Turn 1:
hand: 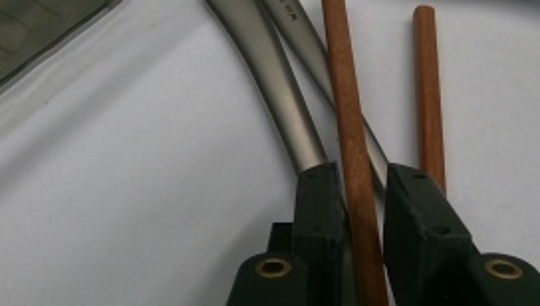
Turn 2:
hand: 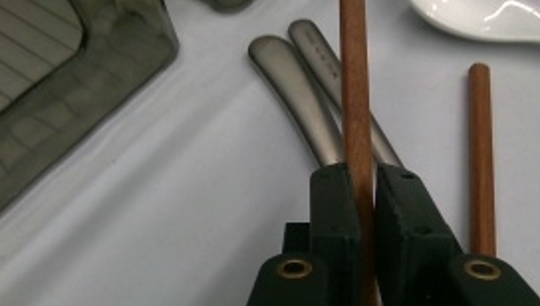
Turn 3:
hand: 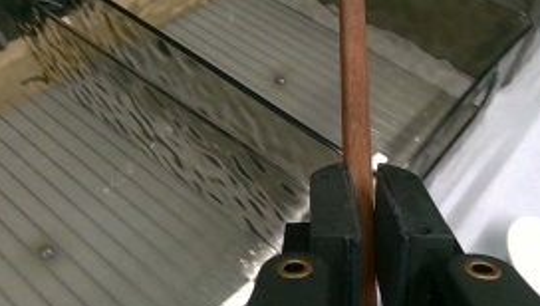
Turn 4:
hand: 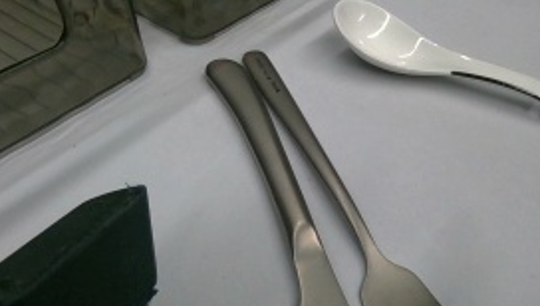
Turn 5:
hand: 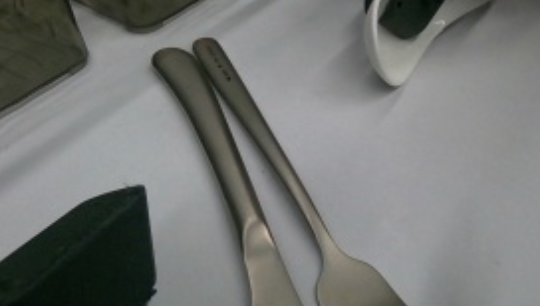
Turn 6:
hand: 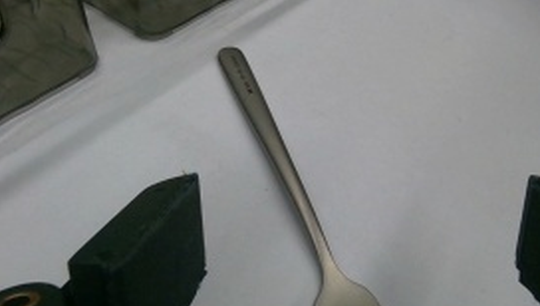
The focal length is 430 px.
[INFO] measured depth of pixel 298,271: 14.8 centimeters
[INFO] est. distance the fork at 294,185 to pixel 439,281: 6.5 centimeters
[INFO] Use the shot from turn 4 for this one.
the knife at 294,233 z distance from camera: 15.0 centimeters
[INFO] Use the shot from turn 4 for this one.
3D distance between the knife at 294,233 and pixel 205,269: 3.2 centimeters
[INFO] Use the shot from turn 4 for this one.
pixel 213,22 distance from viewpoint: 23.2 centimeters
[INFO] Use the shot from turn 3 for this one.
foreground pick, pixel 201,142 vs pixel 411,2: pixel 201,142
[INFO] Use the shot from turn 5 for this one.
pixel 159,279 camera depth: 13.6 centimeters
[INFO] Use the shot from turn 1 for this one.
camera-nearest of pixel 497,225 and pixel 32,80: pixel 497,225
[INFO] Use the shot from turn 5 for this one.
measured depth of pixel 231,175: 15.8 centimeters
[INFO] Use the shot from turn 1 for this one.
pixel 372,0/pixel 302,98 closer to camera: pixel 302,98
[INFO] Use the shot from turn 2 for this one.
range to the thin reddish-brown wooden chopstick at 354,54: 11.4 centimeters
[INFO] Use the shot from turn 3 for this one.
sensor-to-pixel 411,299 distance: 7.4 centimeters
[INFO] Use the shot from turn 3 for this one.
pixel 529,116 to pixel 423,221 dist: 26.3 centimeters
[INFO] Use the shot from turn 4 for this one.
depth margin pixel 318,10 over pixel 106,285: 18.4 centimeters
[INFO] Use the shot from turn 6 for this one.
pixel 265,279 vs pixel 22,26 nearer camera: pixel 265,279
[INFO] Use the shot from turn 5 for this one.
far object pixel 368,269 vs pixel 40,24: pixel 40,24
